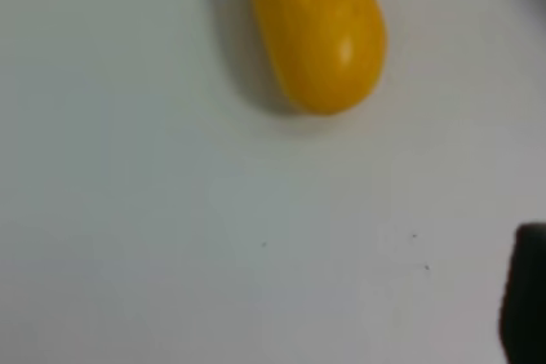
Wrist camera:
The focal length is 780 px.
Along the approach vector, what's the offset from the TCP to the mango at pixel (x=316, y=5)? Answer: 24.6 centimetres
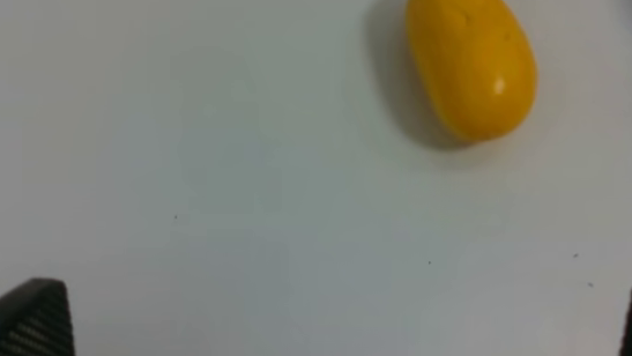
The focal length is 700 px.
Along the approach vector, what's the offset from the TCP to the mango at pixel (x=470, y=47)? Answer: 24.9 centimetres
